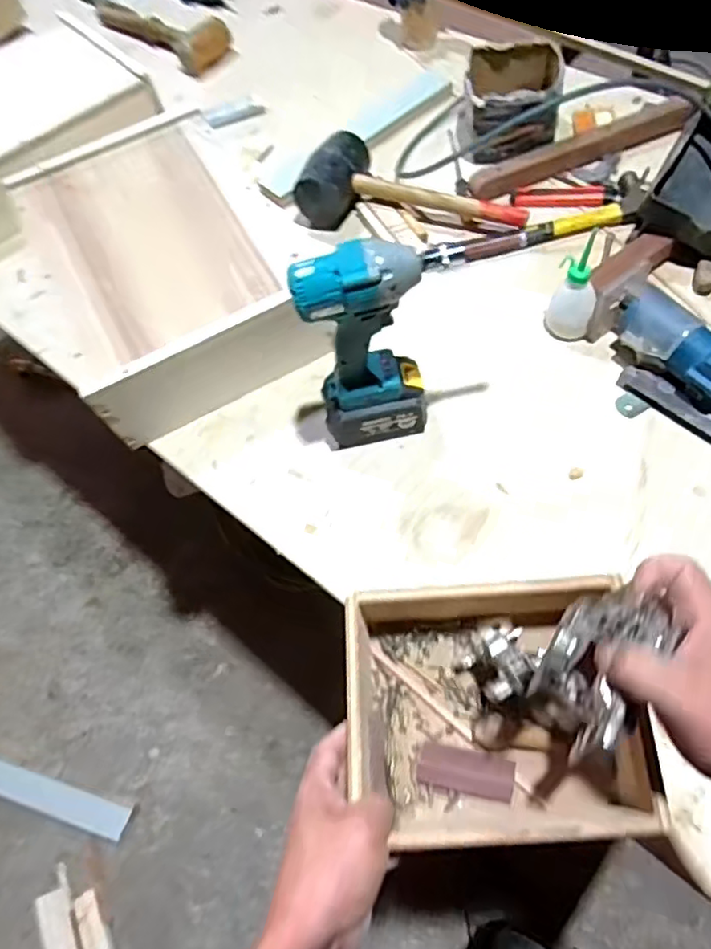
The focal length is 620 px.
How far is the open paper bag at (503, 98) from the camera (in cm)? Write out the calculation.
Edges: (502, 44), (501, 161)
Actual span ~ 19.2 cm
Apparent span = sqrt((502 - 501)**2 + (161 - 44)**2) = 117 px
Distance = focal length * actual span / apparent span = 620 * 19.2 / 117 = 101.7 cm
